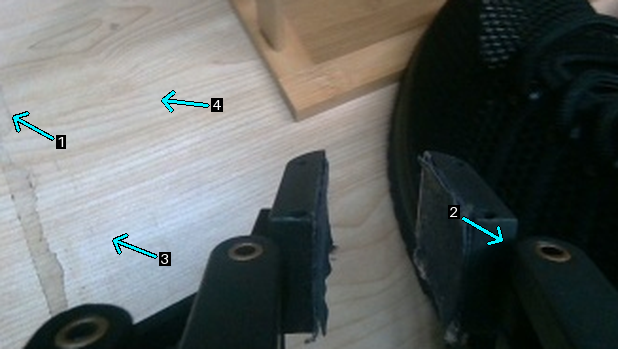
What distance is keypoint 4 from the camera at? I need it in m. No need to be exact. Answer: Approx. 0.20 m.
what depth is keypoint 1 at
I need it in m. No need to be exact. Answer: Approx. 0.20 m.
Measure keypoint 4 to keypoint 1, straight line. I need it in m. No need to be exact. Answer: Approx. 0.07 m.
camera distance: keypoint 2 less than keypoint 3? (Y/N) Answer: Y.
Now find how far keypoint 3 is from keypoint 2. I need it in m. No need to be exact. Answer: Approx. 0.15 m.
